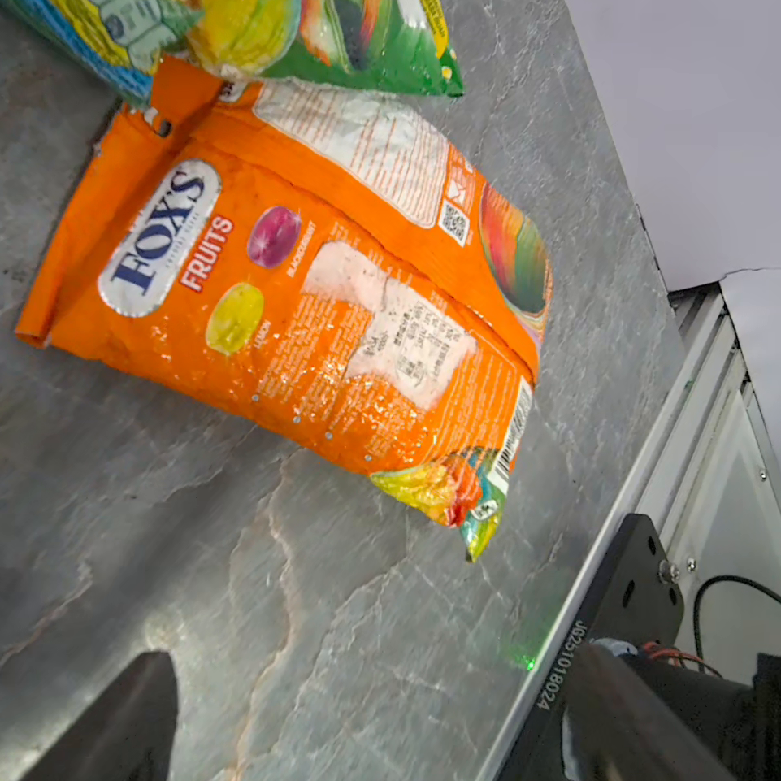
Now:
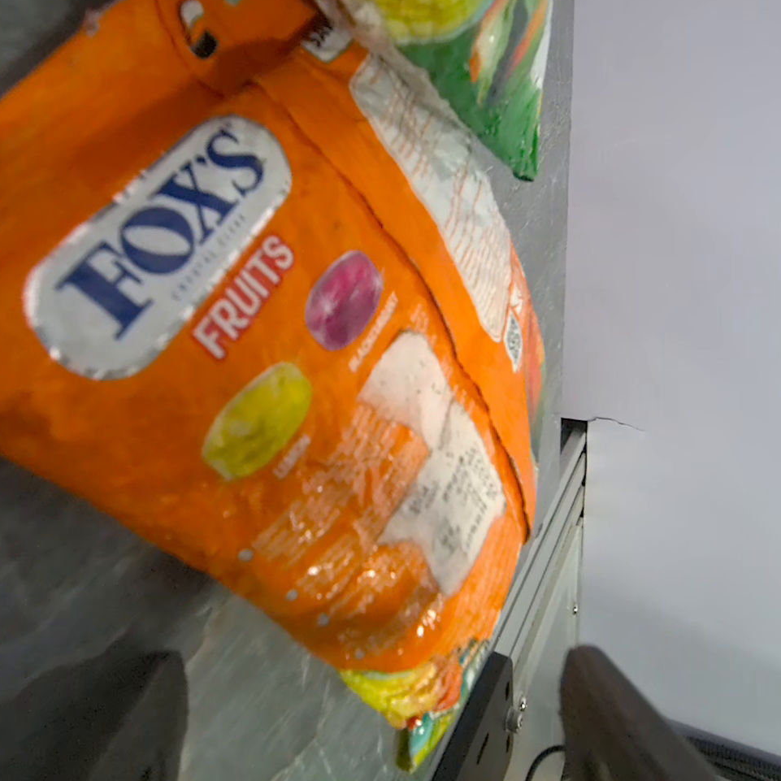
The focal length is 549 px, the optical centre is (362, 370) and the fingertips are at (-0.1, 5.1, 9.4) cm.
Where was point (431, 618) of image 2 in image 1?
[416, 427]
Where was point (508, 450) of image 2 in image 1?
[465, 303]
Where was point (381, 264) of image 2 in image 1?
[297, 207]
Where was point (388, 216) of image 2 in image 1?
[295, 176]
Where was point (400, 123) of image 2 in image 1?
[300, 113]
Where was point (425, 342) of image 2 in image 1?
[348, 245]
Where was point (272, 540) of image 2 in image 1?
[267, 386]
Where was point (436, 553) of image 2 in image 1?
[403, 381]
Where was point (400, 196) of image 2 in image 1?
[304, 160]
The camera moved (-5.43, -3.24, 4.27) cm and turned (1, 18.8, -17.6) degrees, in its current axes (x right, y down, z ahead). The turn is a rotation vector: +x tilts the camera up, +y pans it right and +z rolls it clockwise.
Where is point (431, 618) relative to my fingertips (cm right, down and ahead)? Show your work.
Match in image 1: (416, 427)
Lens distortion: small
Without the rotation = (416, 427) rotated by (-1, -18.8, 17.6) degrees = (214, 424)
Disparity in x = 214 - 431 = -217 px
Pixels from centre = 214 - 362 = -148 px
Depth = (focal length · move right - pixels from centre · move ahead) / disparity = (549 · (-5.43) - (-148) · 4.27) / (-217) = (-2981.07 - (-631.96)) / (-217) = -2349.11 / (-217) = 10.8 cm
Right of the camera ≈ 1.3 cm
Down from the camera ≈ 4.6 cm
From the fingertips = (right, down, depth) - fingertips = (1.3, 4.6, 10.8) - (-0.1, 5.1, 9.4) = (1.4, -0.5, 1.4) cm
Between the fingers? maybe
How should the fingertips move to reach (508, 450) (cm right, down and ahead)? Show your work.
Match in image 1: (465, 303)
Lens distortion: small
Without the rotation = (465, 303) rotated by (-1, -18.8, 17.6) degrees = (300, 320)
Disparity in x = 300 - 508 = -208 px
Pixels from centre = 300 - 362 = -62 px
Depth = (focal length · move right - pixels from centre · move ahead) / disparity = (549 · (-5.43) - (-62) · 4.27) / (-208) = (-2981.07 - (-264.74)) / (-208) = -2716.33 / (-208) = 13.1 cm
Right of the camera = (x - centre x) · depth / focal length = (508 - 362) · 13.1 / 549 = 3.5 cm
Down from the camera = (y - centre y) · depth / focal length = (450 - 370) · 13.1 / 549 = 1.9 cm
From the fingertips = (right, down, depth) - fingertips = (3.5, 1.9, 13.1) - (-0.1, 5.1, 9.4) = (3.6, -3.2, 3.7) cm
Between the fingers? no
